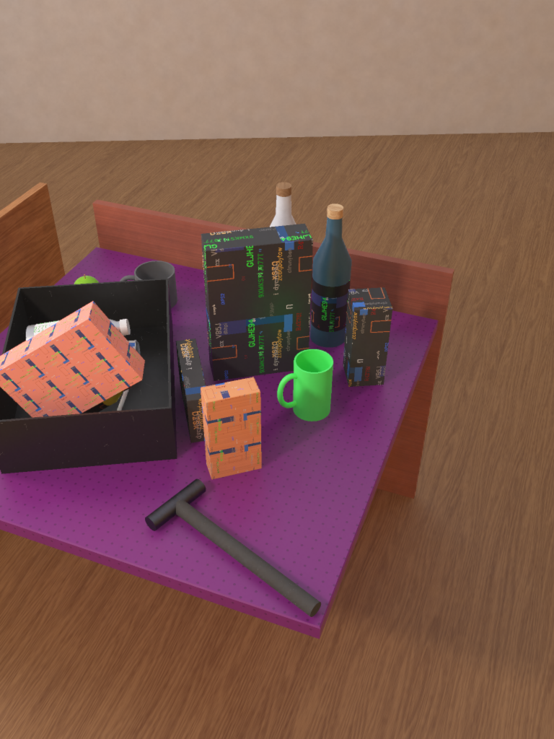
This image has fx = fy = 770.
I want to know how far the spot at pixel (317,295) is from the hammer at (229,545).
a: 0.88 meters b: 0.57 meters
b
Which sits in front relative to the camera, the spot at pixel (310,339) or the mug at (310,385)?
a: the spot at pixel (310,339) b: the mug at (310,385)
b
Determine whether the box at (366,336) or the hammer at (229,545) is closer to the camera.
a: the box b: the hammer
b
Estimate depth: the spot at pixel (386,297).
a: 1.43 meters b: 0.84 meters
a
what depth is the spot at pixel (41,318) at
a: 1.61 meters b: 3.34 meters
a
